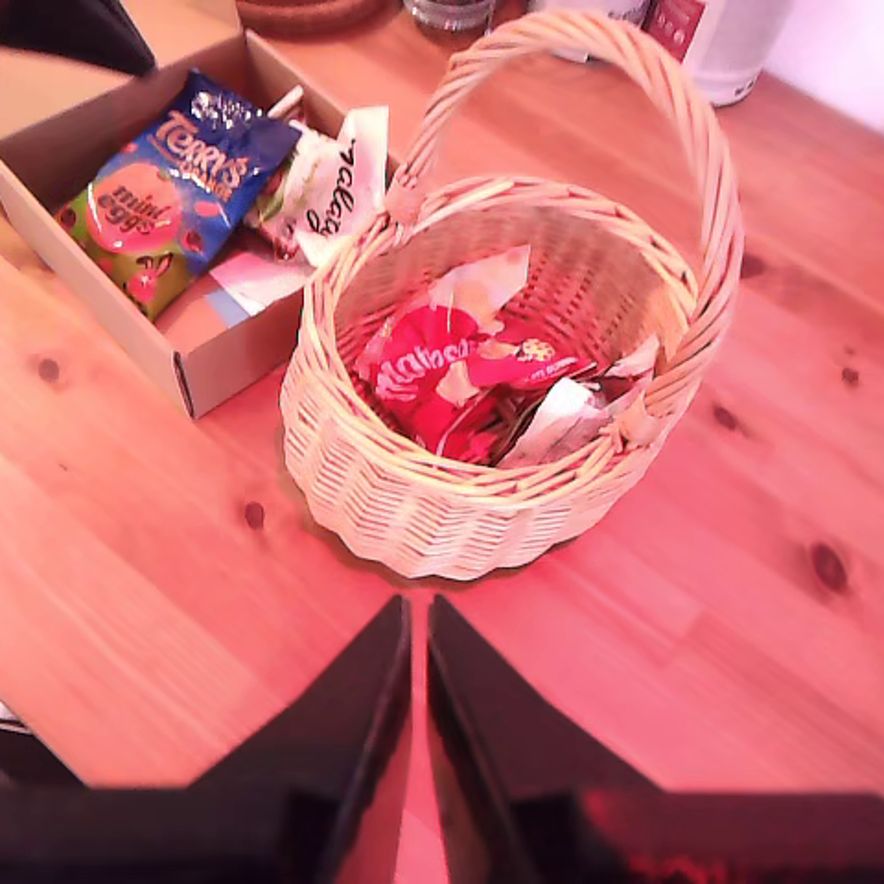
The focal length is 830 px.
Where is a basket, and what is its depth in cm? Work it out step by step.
Pixel: (430, 500)
Endpoints: (354, 552), (680, 72)
Apparent size = sqrt((680 - 354)^2 + (552 - 72)^2) = 580 px
Physical size: about 23.5 cm
Depth = focal length * physical size / apparent size = 830 * 23.5 / 580 = 33.6 cm
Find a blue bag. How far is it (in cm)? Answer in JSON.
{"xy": [199, 150], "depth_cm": 52.8}
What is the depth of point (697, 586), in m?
0.468
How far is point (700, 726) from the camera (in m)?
0.429
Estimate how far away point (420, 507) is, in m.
0.330
